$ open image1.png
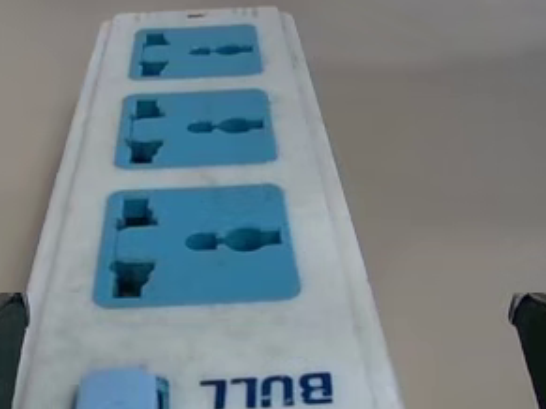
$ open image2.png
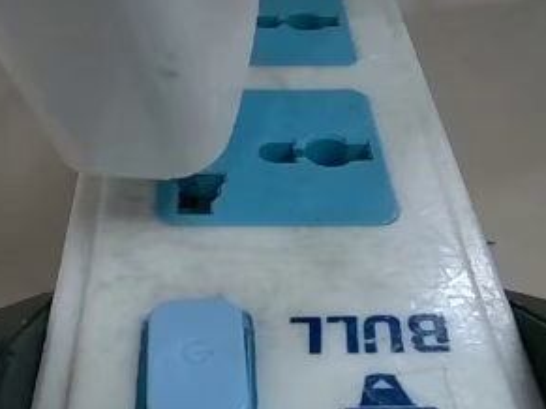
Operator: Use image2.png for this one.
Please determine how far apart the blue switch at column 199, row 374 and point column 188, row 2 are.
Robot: 3.8 cm
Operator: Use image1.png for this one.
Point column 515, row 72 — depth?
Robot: 26.2 cm
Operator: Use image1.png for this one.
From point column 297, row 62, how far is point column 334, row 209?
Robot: 6.6 cm
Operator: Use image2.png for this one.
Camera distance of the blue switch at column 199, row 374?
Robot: 7.7 cm
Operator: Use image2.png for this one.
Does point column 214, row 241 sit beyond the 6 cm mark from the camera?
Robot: yes
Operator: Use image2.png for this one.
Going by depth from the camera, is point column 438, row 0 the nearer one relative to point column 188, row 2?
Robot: no
